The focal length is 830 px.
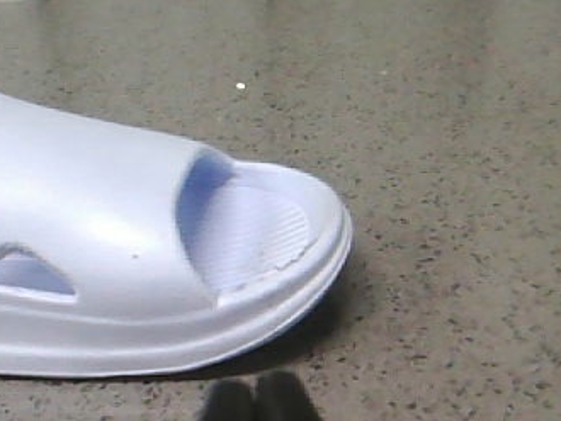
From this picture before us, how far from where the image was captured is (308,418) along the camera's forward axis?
0.323ft

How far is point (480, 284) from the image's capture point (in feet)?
0.841

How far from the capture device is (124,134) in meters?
0.259

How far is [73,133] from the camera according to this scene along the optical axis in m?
0.250

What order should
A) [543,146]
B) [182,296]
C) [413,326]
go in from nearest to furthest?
[182,296] → [413,326] → [543,146]

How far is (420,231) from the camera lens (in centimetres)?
28.6

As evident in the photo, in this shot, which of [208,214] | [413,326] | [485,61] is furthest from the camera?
[485,61]

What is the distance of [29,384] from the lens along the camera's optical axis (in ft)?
0.757

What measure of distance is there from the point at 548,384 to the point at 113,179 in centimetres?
12.8

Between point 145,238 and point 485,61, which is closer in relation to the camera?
point 145,238

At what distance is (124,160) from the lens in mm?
243

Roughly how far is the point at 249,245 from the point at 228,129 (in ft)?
0.448

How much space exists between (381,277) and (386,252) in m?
0.016

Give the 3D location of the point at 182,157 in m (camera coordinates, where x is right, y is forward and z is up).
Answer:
(-0.030, 0.252, 0.016)

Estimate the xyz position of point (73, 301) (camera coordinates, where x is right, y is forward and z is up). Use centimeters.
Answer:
(-5.5, 22.0, -2.4)

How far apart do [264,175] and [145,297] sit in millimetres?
78

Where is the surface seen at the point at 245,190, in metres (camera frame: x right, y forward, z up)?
(-0.012, 0.278, 0.007)

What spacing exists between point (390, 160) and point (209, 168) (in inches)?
3.63

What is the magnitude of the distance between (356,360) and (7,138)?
117mm

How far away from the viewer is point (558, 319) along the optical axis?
23.9 centimetres

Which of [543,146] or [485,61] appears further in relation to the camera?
[485,61]

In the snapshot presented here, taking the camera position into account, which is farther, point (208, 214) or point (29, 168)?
point (208, 214)

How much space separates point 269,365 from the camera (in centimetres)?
23.1
